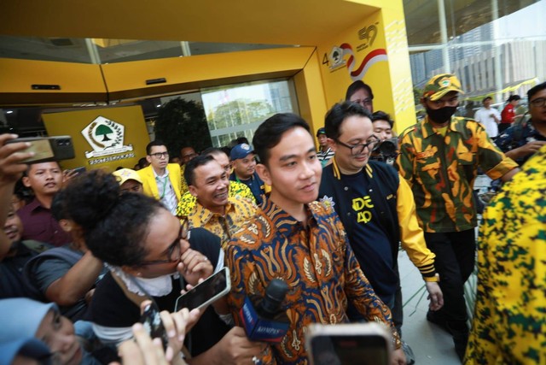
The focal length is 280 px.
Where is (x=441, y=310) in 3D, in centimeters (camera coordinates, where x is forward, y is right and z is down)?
(226, 135, 103)

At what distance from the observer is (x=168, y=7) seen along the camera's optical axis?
4125 mm

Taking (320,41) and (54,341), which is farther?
(320,41)

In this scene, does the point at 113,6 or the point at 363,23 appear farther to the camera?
the point at 363,23

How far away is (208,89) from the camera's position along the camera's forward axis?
22.7 feet

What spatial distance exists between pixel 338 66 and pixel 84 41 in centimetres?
553

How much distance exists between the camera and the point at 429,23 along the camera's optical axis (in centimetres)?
811

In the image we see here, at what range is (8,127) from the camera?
501 cm

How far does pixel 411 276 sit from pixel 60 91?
627 centimetres

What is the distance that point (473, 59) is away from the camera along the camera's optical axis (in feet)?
28.5

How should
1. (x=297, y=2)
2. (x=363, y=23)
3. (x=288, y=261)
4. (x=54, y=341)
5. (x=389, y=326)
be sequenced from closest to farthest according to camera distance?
(x=54, y=341)
(x=288, y=261)
(x=389, y=326)
(x=297, y=2)
(x=363, y=23)

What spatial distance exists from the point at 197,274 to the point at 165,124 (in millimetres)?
6226

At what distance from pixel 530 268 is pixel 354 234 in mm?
1077

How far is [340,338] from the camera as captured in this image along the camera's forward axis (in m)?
0.51

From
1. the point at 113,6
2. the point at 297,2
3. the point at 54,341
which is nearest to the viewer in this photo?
the point at 54,341

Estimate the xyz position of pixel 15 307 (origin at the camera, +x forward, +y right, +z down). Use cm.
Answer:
(70, -64, 31)

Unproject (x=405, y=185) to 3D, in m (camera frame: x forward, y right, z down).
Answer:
(1.77, 0.84, 0.02)

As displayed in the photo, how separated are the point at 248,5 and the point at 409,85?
366 centimetres

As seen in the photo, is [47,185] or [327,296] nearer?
[327,296]

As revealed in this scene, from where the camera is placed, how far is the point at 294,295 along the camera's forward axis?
1090mm

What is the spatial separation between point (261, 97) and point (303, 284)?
6.92 metres

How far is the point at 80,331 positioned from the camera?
107 centimetres

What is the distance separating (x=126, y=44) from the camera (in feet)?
20.4
